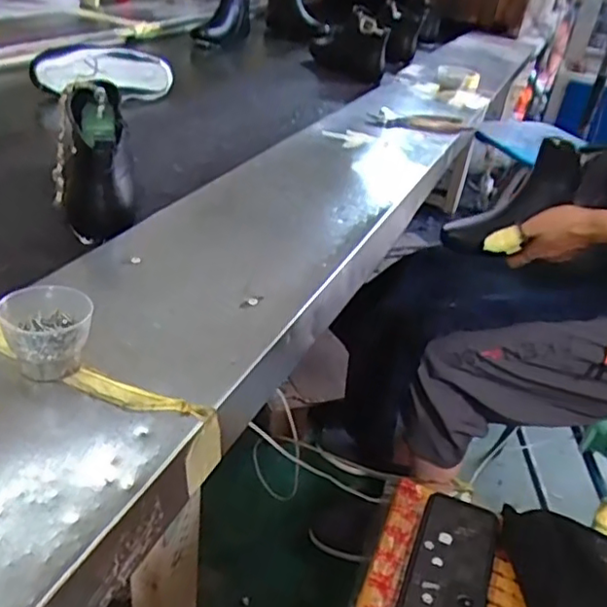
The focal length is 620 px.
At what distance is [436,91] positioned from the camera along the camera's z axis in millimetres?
1475

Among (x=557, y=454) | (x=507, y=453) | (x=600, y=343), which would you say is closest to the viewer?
(x=600, y=343)

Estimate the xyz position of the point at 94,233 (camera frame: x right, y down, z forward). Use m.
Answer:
(-0.235, -0.078, 0.698)

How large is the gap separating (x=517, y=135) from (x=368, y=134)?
0.746m

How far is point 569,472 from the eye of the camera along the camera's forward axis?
60.60 inches

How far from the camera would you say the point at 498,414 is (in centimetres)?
96.6

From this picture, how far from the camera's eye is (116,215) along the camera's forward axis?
2.271 feet

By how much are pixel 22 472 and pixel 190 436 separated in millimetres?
104

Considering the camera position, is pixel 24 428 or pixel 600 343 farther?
pixel 600 343

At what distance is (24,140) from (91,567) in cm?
104.9

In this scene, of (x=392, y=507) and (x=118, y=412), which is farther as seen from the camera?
(x=392, y=507)

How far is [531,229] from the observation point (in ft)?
2.842

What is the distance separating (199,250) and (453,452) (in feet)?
1.909

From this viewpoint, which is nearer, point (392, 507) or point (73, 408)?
point (73, 408)

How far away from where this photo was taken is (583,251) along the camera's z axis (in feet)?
2.833

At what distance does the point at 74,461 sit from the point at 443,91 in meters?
1.330

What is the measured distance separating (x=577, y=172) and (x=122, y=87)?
32.68 inches

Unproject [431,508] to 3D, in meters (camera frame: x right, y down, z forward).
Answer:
(0.142, 0.228, 0.691)

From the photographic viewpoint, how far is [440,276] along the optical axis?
3.332ft

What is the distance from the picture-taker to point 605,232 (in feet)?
2.686

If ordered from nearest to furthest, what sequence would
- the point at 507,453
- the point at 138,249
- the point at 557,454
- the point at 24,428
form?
the point at 24,428, the point at 138,249, the point at 507,453, the point at 557,454

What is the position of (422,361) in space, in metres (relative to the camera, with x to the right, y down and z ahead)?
(0.176, 0.086, 0.919)

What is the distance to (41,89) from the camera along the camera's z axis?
1.130m
